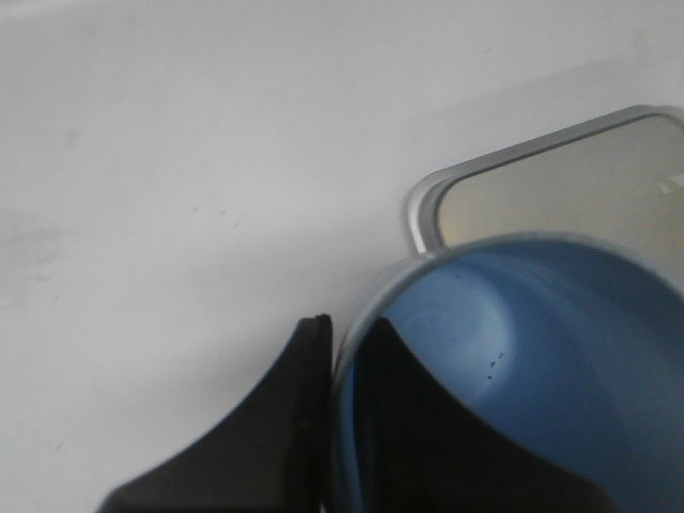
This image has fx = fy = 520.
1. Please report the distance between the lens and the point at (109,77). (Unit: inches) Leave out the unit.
10.4
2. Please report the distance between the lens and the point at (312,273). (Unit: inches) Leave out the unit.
10.5
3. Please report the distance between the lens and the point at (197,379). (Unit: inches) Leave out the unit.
10.0
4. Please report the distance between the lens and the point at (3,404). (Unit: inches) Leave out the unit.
9.6
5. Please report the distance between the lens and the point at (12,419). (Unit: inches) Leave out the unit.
9.5
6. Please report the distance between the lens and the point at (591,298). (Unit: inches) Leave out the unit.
6.4
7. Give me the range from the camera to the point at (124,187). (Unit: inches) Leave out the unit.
10.2
